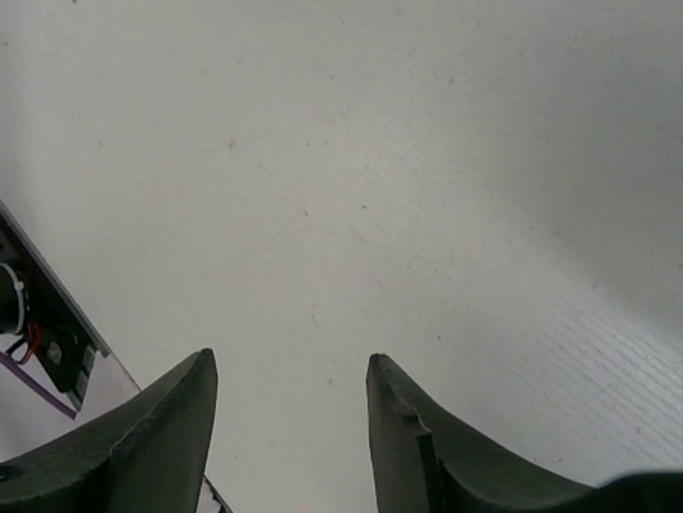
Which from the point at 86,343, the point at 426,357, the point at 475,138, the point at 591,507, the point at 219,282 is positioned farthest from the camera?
the point at 86,343

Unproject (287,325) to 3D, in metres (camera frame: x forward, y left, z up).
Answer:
(0.330, 0.030, -0.038)

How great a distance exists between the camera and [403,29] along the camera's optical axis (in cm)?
27.0

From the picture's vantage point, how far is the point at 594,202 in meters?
0.225

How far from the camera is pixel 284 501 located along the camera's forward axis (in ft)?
1.132

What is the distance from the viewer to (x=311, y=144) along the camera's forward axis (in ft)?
1.011

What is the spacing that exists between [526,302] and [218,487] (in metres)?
0.249

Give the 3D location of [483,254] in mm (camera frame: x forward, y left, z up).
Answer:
(254, -59, 0)

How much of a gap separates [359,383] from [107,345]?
244 millimetres

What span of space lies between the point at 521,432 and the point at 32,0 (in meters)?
0.478

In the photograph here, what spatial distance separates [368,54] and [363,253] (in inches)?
3.61

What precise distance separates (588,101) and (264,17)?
0.176 meters

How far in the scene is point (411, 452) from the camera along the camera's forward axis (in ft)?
0.278

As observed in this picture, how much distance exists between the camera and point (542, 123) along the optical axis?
235 millimetres

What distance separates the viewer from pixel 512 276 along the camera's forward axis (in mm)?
247

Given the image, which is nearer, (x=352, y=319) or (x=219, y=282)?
(x=352, y=319)

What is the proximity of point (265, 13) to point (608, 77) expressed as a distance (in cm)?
17.9

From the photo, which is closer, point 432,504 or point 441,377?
point 432,504

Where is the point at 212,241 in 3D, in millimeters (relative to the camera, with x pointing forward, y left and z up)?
(364, 79, 9)

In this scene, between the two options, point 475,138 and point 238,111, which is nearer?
point 475,138

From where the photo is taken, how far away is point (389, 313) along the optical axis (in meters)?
0.287

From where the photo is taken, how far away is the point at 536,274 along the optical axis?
24.1cm

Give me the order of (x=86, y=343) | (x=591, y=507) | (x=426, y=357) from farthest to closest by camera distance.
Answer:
(x=86, y=343) → (x=426, y=357) → (x=591, y=507)
